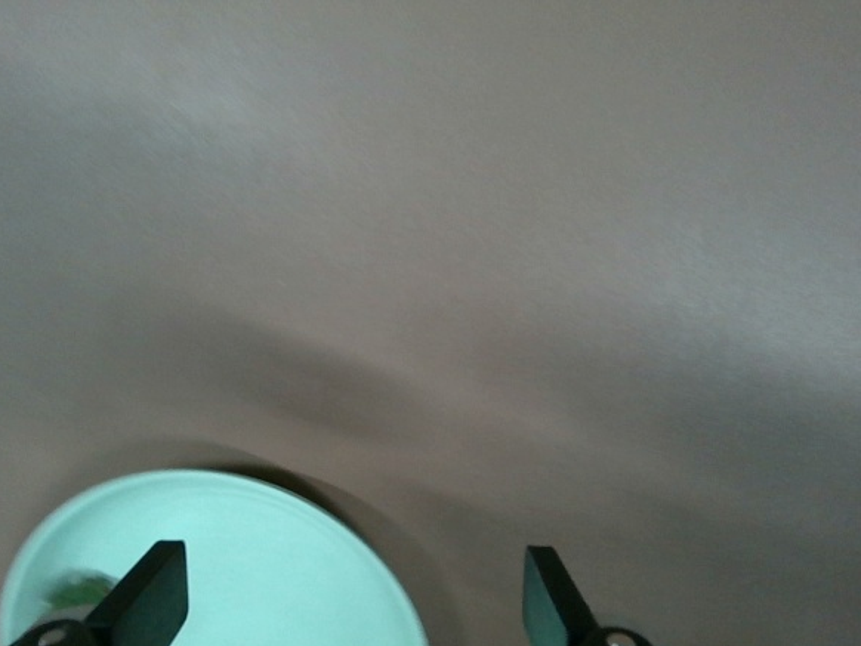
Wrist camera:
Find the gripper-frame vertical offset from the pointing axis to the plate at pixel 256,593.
57 mm down
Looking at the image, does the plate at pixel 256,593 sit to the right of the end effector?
no
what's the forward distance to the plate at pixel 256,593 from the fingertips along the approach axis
101 mm
